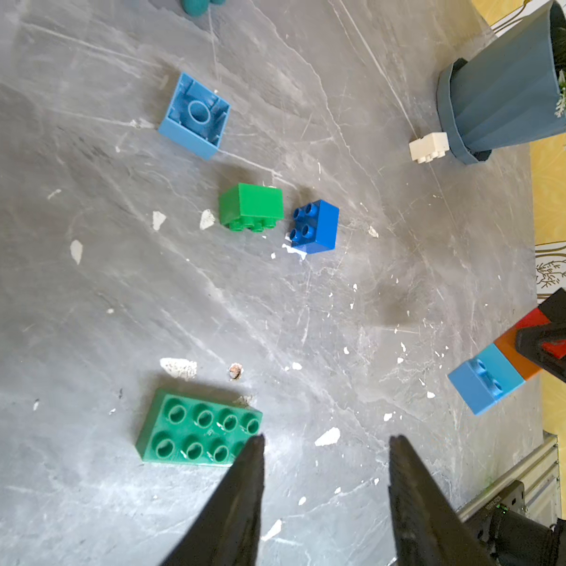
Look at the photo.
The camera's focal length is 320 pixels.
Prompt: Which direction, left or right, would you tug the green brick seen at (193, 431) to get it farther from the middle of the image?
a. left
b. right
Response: a.

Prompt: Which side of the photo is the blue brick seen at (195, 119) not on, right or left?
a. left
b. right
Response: b.

